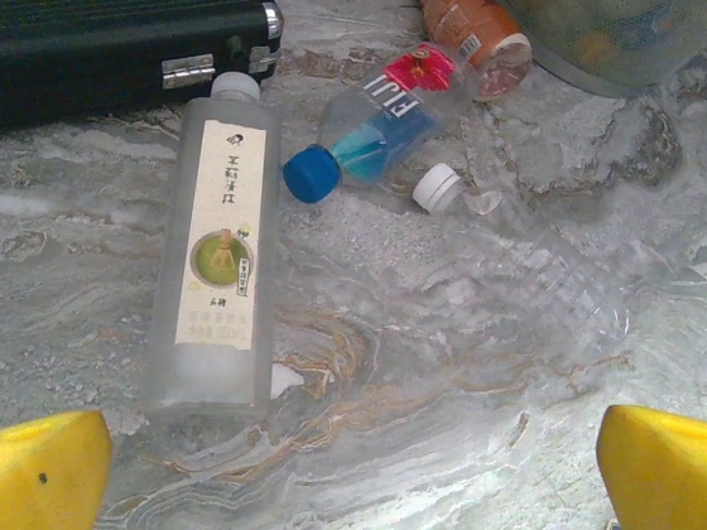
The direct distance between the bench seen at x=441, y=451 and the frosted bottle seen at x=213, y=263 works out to 6.6 inches.
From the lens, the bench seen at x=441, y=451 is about 11.3 inches away.
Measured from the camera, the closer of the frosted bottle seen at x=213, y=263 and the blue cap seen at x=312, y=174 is the frosted bottle.
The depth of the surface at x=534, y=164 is 15.8 inches.
